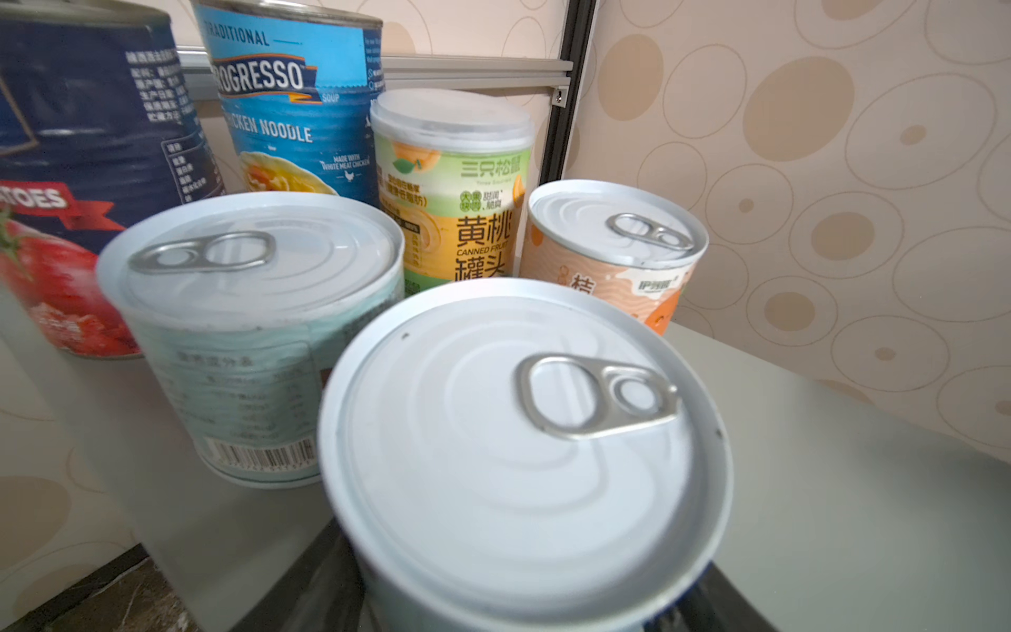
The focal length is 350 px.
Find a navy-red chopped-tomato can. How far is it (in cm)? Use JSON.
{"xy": [107, 156], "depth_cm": 11.0}
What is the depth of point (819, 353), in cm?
51.0
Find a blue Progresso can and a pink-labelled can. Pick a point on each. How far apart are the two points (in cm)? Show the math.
Blue Progresso can: pixel (296, 67), depth ≈ 15.8 cm
Pink-labelled can: pixel (612, 242), depth ≈ 13.3 cm
Offset in the image plane ≈ 15.4 cm
Depth offset = 15.8 - 13.3 = 2.5 cm
Distance = sqrt(offset in the image plane^2 + depth offset^2) = sqrt(15.4^2 + 2.5^2) = 15.6 cm
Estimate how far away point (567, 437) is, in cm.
6.6
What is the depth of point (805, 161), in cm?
44.6
